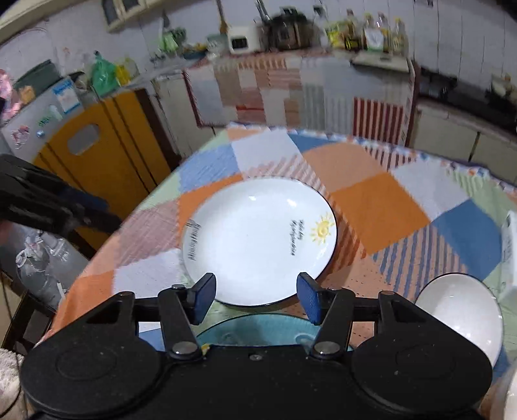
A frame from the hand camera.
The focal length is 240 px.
I'm wondering whether the white plate at pixel (x=259, y=232) is less wide than 40 cm. Return a boolean. -> True
If I'm looking through this camera, how far away is the white bowl at pixel (x=456, y=299)? -> 18.0 cm.
